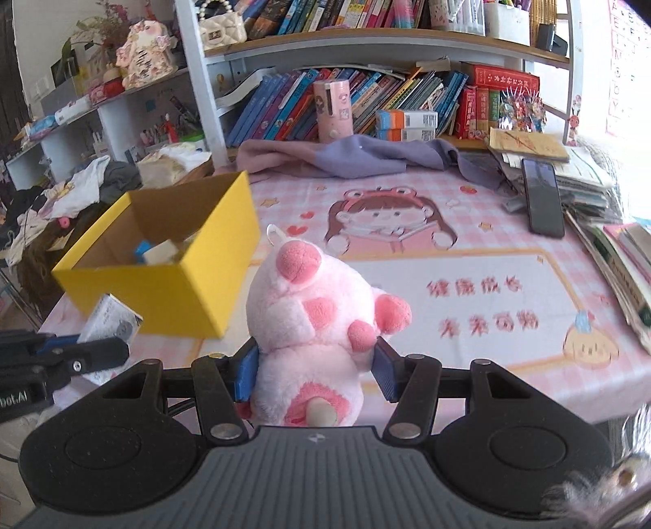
[request] Give the depth of the spot at (202, 139) relative to the camera. (in cm) Number only.
[reply] 75.8
[request] Which is more close to camera, the pink plush toy @ (313, 326) or the pink desk mat @ (488, 293)?
[reply] pink plush toy
[request] What's the depth to the spot at (274, 30), in cm? Number only.
[reply] 56.4
[request] Which is at less depth: the spot at (370, 328) or the spot at (333, 117)?
[reply] spot at (370, 328)
[request] Which is closer: the spot at (455, 77), the spot at (381, 223)?
[reply] spot at (381, 223)
[request] Would you say the spot at (439, 290) lies more than 50 cm from where the camera is? True or false?
[reply] False
